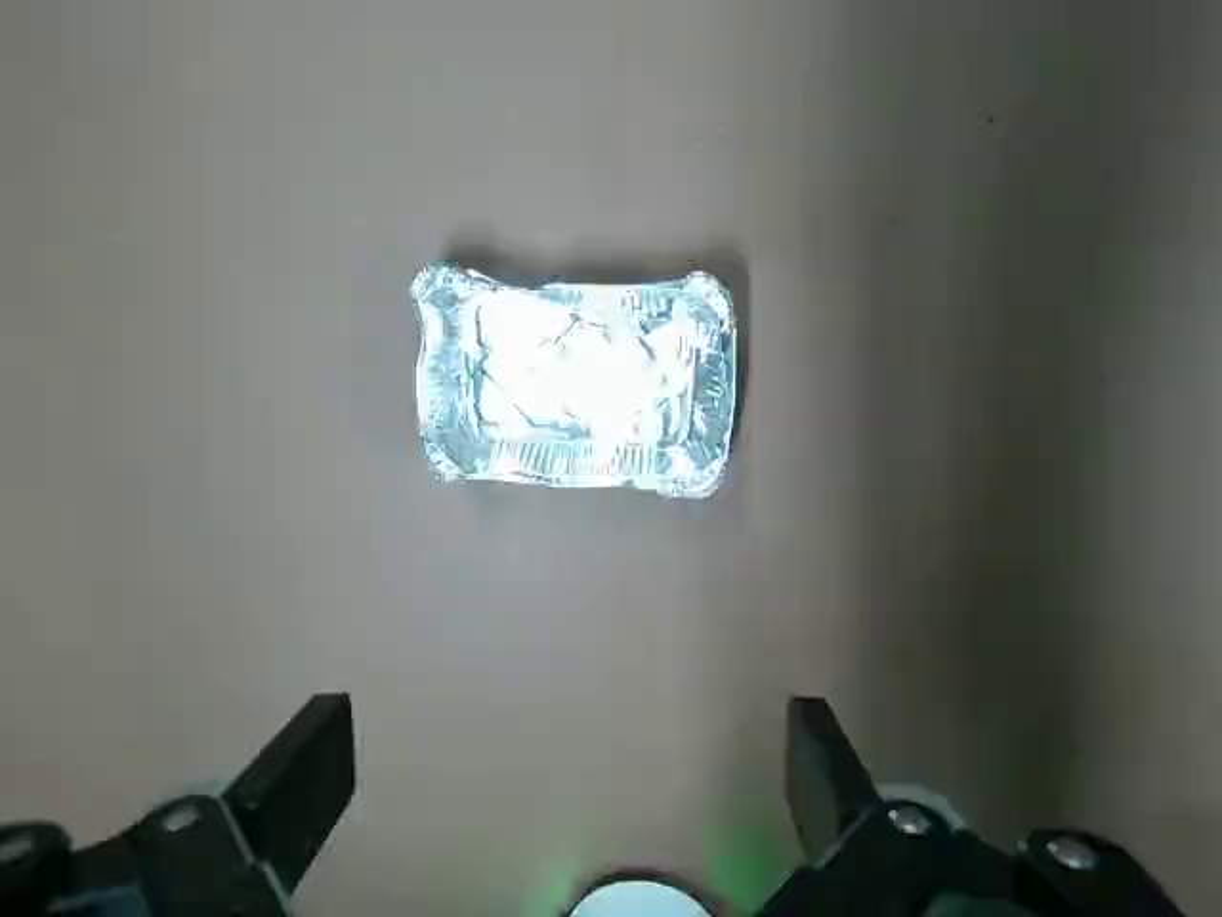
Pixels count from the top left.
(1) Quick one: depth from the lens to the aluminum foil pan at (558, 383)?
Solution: 55.9 centimeters
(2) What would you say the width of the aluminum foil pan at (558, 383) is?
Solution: 14.2 centimeters
